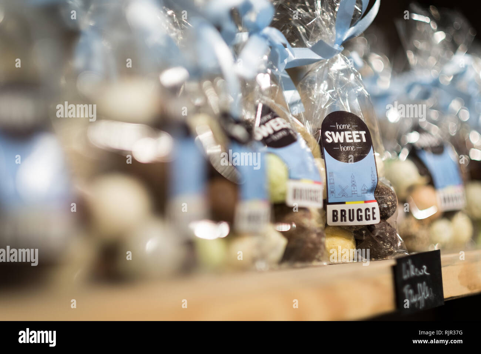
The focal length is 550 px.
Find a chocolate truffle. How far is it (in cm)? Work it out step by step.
Position in the image: (301, 234)
Opposite edges: (285, 204), (314, 261)
Apparent size = sqrt((314 - 285)**2 + (261 - 204)**2) = 64 px
Real size ~ 3.9 cm
Depth = focal length * real size / apparent size = 550 * 3.9 / 64 = 33.5 cm
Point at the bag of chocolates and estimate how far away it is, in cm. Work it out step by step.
Position in the image: (425, 124)
Opposite edges: (417, 7), (433, 248)
Apparent size = sqrt((433 - 417)**2 + (248 - 7)**2) = 242 px
Real size ~ 23.4 cm
Depth = focal length * real size / apparent size = 550 * 23.4 / 242 = 53.2 cm
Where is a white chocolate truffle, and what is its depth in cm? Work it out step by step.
Position in the image: (152, 251)
Opposite edges: (118, 264), (181, 239)
Apparent size = sqrt((181 - 118)**2 + (264 - 239)**2) = 68 px
Real size ~ 3.3 cm
Depth = focal length * real size / apparent size = 550 * 3.3 / 68 = 26.7 cm
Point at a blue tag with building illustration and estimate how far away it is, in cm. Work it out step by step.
Position in the image: (349, 170)
Opposite edges: (342, 110), (355, 224)
Apparent size = sqrt((355 - 342)**2 + (224 - 110)**2) = 115 px
Real size ~ 7.6 cm
Depth = focal length * real size / apparent size = 550 * 7.6 / 115 = 36.3 cm
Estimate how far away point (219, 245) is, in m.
0.301
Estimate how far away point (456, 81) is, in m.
0.567
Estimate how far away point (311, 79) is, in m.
0.424
